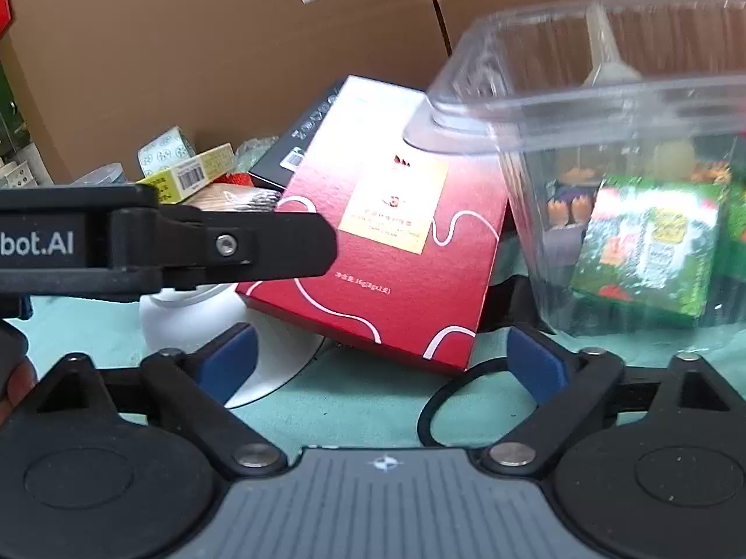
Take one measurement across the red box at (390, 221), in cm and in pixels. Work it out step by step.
Physical span ~ 9.9 cm
Edge pixels: (290, 182), (493, 261)
Span in pixels = sqrt((493 - 290)**2 + (261 - 182)**2) = 218 px
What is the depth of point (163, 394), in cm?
7.1
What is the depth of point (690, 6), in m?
0.211
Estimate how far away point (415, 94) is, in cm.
22.7
